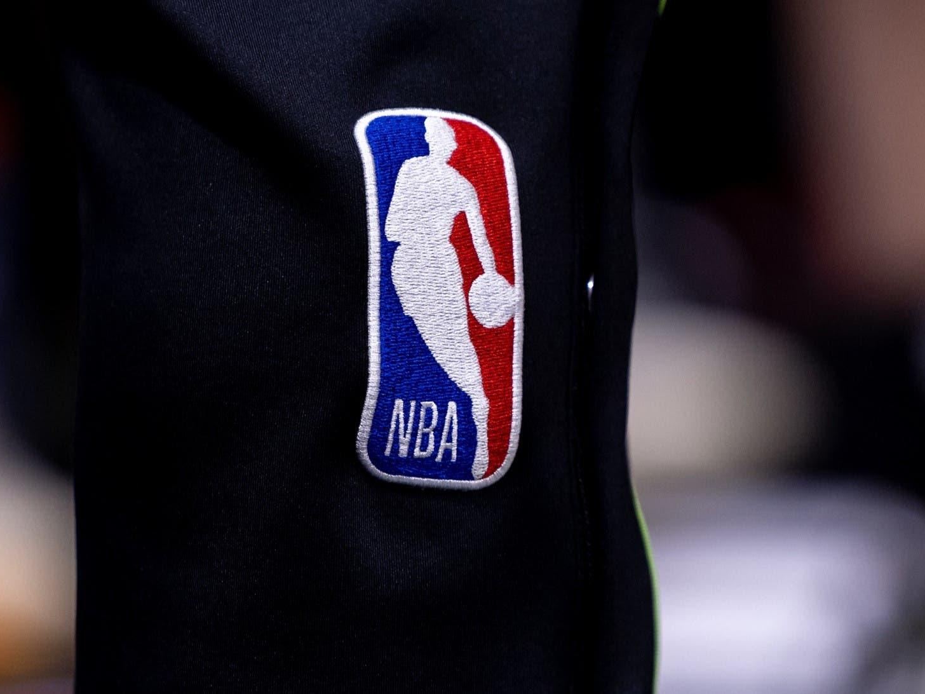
[INFO] length estimate for the embroidered patch seen at 441,298: 60 millimetres.
[INFO] the embroidered patch seen at 441,298 z distance from camera: 303 millimetres.
[INFO] the embroidered patch seen at 441,298 grip opening: 24 millimetres.
